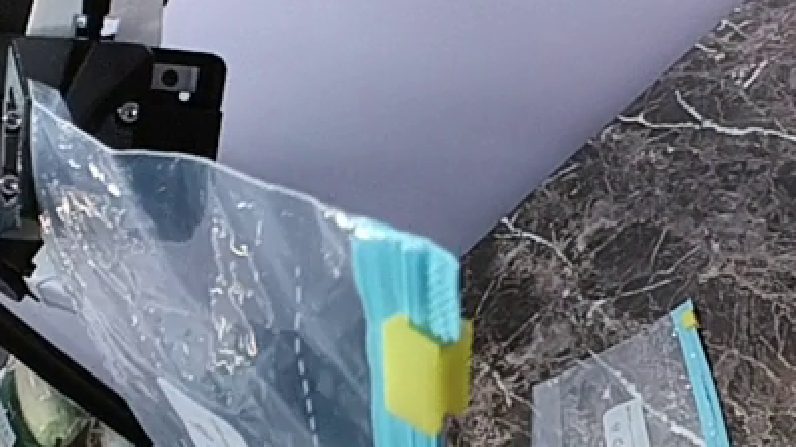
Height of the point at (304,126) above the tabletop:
203 millimeters
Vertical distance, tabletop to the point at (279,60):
267 millimeters
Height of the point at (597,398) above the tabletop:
0 millimeters
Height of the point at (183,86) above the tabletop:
307 millimeters
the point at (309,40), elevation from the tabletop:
260 millimeters
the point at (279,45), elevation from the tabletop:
278 millimeters
